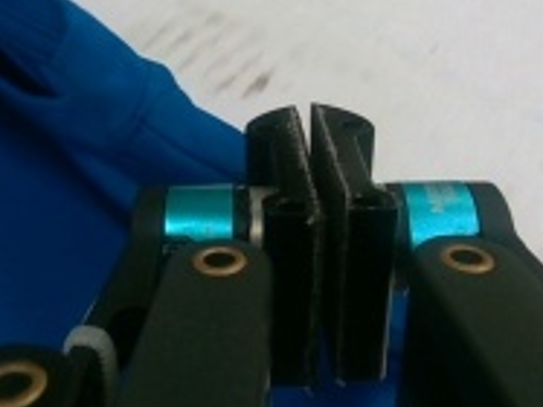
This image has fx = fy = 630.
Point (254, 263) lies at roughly 2.8 inches from the camera.
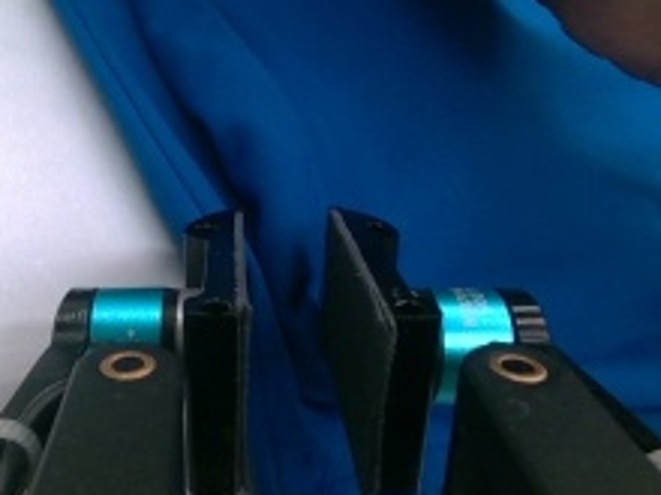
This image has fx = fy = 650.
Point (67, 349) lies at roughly 3.0 inches from the camera.
